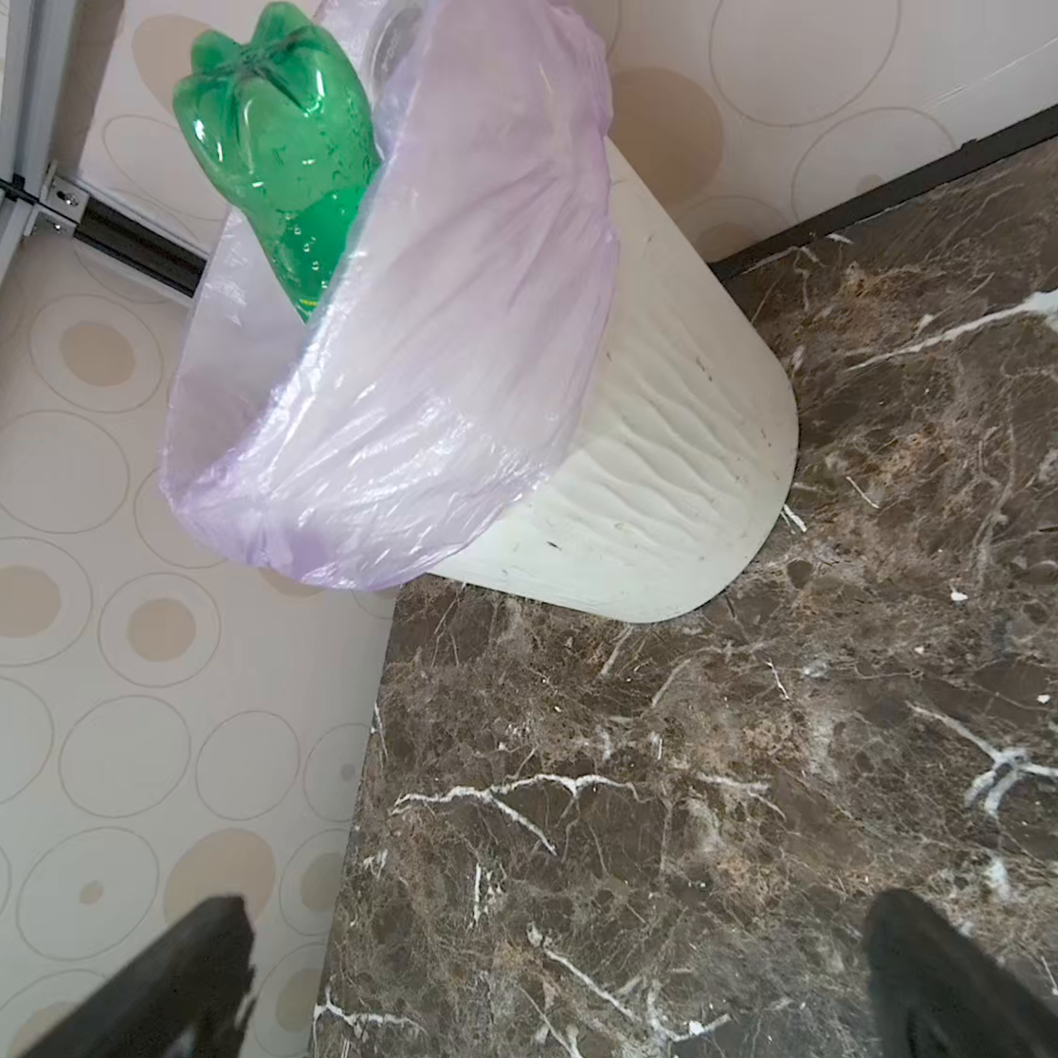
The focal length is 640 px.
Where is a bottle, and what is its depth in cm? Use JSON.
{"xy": [271, 108], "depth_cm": 21.2}
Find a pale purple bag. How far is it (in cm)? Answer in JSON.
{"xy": [360, 432], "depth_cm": 22.1}
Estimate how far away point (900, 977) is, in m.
0.084
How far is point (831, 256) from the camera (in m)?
0.427
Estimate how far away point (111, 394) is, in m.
0.606
